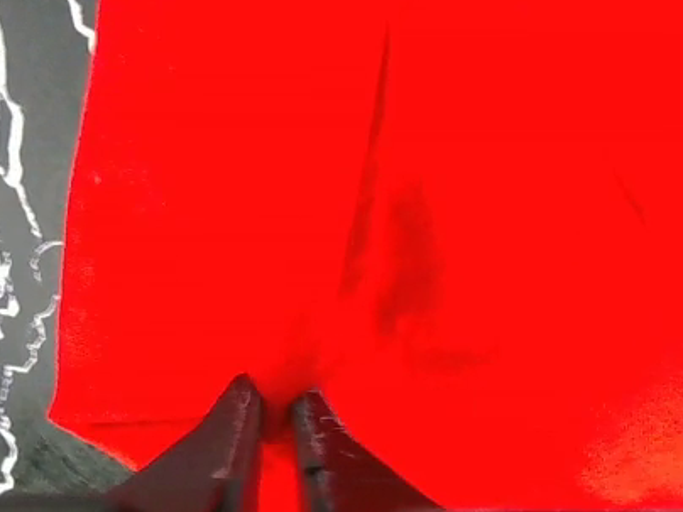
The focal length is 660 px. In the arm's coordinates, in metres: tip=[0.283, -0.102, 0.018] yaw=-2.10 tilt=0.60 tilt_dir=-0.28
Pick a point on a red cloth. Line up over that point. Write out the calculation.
Red cloth: at (470, 169)
Spot straight below the gripper: (278, 400)
Gap right in the image ≈ 0.038 m
Gap up in the image ≈ 0.051 m
Image right, in the arm's axes = (cos(yaw), sin(yaw)) = (cos(-2.10), sin(-2.10)) = (-0.505, -0.863)
Image up, in the arm's axes = (-sin(yaw), cos(yaw)) = (0.863, -0.505)
Move = gap right × image right + gap up × image up = 0.038 × (-0.505, -0.863) + 0.051 × (0.863, -0.505) = (0.025, -0.059) m
New position = tip + move = (0.283, -0.102) + (0.025, -0.059) = (0.308, -0.161) m
Length of the move = √(0.025² + (-0.059)²) = 0.064 m
Already lined up (within 0.02 m)? 0.064 ≥ 0.02, so no
